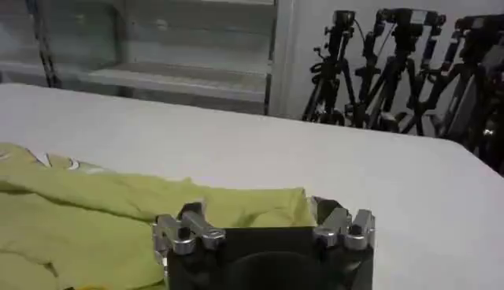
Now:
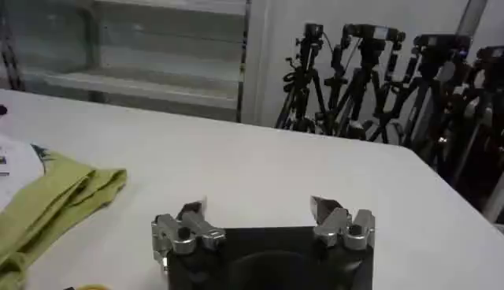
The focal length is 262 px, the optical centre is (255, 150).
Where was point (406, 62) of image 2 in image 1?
[446, 48]
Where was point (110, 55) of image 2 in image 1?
[138, 51]
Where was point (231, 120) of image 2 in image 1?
[257, 113]
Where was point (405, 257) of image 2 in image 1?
[470, 265]
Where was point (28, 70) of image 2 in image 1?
[63, 68]
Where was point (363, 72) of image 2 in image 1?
[397, 60]
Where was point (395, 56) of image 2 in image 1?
[434, 42]
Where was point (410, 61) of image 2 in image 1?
[450, 47]
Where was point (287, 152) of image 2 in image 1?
[323, 147]
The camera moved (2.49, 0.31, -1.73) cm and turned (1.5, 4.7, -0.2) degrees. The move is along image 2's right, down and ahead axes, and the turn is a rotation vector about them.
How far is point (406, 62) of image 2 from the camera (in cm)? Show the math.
Same point in image 1: (446, 48)
Lens distortion: small
With the camera's turn undone = (446, 48) rotated by (-1.5, -4.7, 0.2) degrees = (414, 62)
Shift in x = 414 - 406 = 8 px, too small to triangulate
Estimated depth ≈ 140.6 cm
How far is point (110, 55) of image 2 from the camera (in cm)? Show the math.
Same point in image 1: (138, 51)
Lens distortion: small
With the camera's turn undone = (138, 51) rotated by (-1.5, -4.7, 0.2) degrees = (113, 54)
Shift in x = 113 - 110 = 3 px, too small to triangulate
Estimated depth ≈ 145.5 cm
